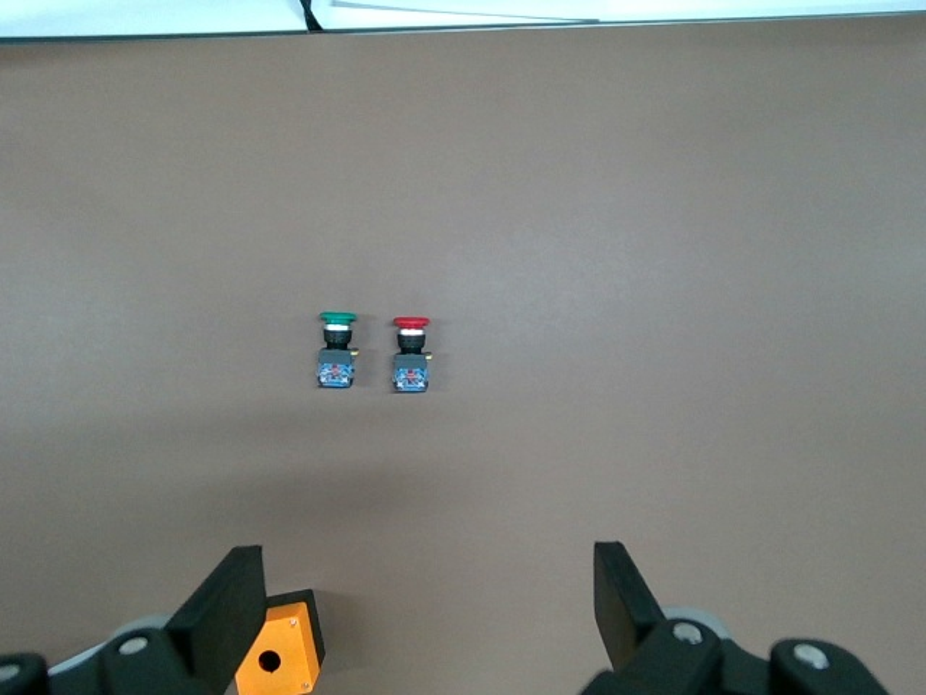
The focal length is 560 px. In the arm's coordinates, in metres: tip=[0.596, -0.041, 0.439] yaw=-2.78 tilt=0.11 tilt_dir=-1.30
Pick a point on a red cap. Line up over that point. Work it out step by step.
Red cap: at (407, 322)
Where the gripper would land: (449, 402)
Offset right in the image ≈ -0.042 m
Offset up in the image ≈ 0.087 m
Image right, in the arm's axes = (cos(yaw), sin(yaw)) = (cos(-2.78), sin(-2.78)) = (-0.935, -0.354)
Image up, in the arm's axes = (-sin(yaw), cos(yaw)) = (0.354, -0.935)
Move = offset right × image right + offset up × image up = -0.042 × (-0.935, -0.354) + 0.087 × (0.354, -0.935) = (0.070, -0.066) m
Target = tip + move = (0.596, -0.041) + (0.070, -0.066) = (0.666, -0.107) m
Distance to move = √(0.070² + (-0.066)²) = 0.096 m
Lined up before moving (within 0.02 m)? 0.096 ≥ 0.02, so no
